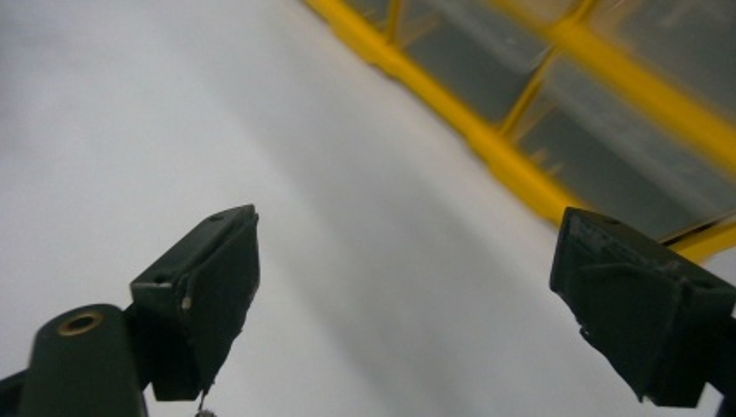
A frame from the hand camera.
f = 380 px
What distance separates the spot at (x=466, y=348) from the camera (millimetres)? 236 millimetres.
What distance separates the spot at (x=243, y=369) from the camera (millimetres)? 220 millimetres.
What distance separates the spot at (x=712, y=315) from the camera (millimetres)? 61 millimetres.
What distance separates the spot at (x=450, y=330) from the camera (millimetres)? 240 millimetres.
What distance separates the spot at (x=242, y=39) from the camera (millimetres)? 336 millimetres.
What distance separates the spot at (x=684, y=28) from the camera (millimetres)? 158 millimetres.
